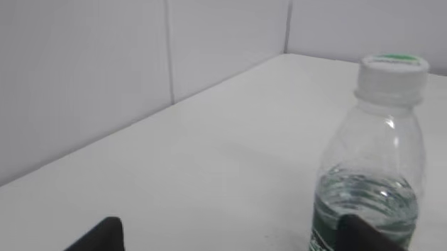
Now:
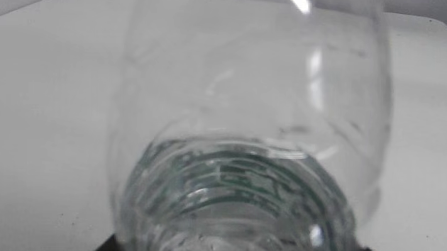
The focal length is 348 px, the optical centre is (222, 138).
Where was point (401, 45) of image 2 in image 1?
out of view
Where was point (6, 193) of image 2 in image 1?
[245, 187]
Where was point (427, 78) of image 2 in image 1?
out of view
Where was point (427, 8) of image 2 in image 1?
out of view
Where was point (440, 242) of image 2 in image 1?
out of view
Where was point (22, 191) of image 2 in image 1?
[252, 187]
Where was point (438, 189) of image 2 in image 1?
out of view
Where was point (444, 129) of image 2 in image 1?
out of view
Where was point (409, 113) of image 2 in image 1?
out of view
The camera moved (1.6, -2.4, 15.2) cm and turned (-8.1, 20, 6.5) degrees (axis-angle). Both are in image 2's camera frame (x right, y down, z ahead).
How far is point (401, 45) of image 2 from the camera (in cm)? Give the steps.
In image 1: out of view, so can't triangulate
Estimated depth ≈ 37.1 cm
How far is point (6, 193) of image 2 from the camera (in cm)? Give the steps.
In image 1: (245, 187)
Lens distortion: small
Corrected for the turn = (245, 187) rotated by (8.1, -20, -6.5) degrees = (124, 142)
Disparity in x = 124 − 6 = 118 px
Pixels from centre = 124 − 222 = -98 px
Depth = (focal length × move right − pixels from centre × move ahead) / disparity = (348 × 1.6 − (-98) × 15.2) / 118 = (556.8 − (-1489.6)) / 118 = 2046.4 / 118 = 17.3 cm
